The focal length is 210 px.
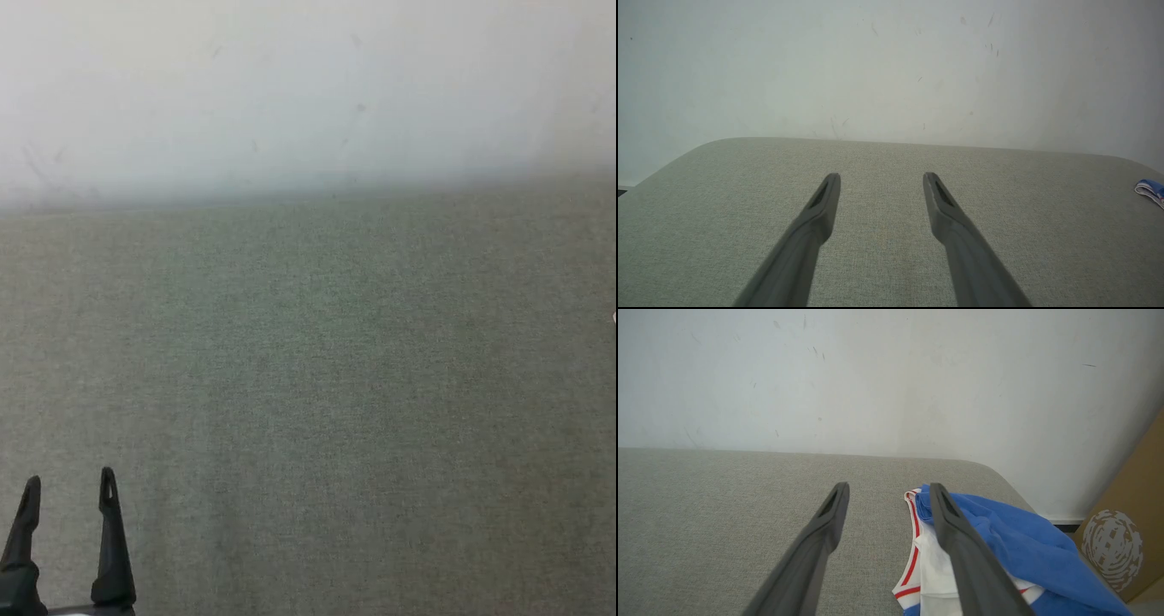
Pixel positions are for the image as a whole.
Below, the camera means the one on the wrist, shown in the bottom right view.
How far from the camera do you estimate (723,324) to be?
1.497 ft

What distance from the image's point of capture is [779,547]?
232 millimetres

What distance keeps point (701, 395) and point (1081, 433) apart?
3.468 feet

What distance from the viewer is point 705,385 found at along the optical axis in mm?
524

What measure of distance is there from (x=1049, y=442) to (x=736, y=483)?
0.765 meters

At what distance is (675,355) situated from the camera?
1.590 feet

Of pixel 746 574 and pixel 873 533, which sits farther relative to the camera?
pixel 873 533

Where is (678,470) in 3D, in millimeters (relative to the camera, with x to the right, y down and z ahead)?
(-366, 16, 348)

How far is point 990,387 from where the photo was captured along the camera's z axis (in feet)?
1.739

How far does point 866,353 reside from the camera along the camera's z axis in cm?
49.1

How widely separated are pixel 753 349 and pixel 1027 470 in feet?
2.701

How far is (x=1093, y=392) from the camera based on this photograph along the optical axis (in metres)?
0.532

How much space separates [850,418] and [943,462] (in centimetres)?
27.5

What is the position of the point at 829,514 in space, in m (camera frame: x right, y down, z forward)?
(-0.024, 0.021, 0.084)

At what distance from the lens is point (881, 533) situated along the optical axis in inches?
10.39

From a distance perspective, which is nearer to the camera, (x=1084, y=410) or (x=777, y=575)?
(x=777, y=575)

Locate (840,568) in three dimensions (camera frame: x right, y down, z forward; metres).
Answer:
(-0.053, 0.114, 0.221)

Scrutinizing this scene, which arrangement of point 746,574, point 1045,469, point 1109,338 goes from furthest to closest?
point 1045,469 > point 1109,338 > point 746,574

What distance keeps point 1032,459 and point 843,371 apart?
0.597 metres

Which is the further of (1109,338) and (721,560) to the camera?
(1109,338)

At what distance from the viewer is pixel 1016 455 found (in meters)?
0.623

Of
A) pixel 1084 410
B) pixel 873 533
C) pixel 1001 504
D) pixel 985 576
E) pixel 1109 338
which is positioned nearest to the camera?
pixel 985 576

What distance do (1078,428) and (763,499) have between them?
2.577ft
